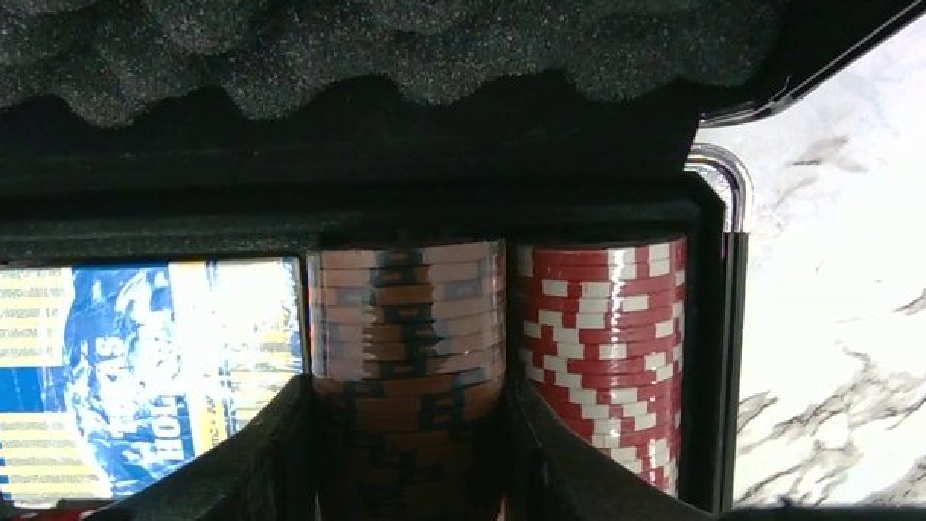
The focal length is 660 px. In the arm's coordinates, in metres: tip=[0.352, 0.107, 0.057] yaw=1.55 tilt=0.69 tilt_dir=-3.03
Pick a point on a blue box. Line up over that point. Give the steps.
Blue box: at (128, 358)
Where the gripper would land: (419, 392)
Offset right in the image ≈ -0.077 m
Offset up in the image ≈ 0.003 m
Image right, in the arm's axes = (cos(yaw), sin(yaw)) = (cos(1.55), sin(1.55)) = (0.021, 1.000)
Image up, in the arm's axes = (-sin(yaw), cos(yaw)) = (-1.000, 0.021)
Move = offset right · image right + offset up · image up = -0.077 · (0.021, 1.000) + 0.003 · (-1.000, 0.021) = (-0.005, -0.077) m
Goal = tip + move = (0.352, 0.107) + (-0.005, -0.077) = (0.347, 0.030) m
Length of the move = √((-0.005)² + (-0.077)²) = 0.077 m
Already lined up (within 0.02 m)? 0.077 ≥ 0.02, so no
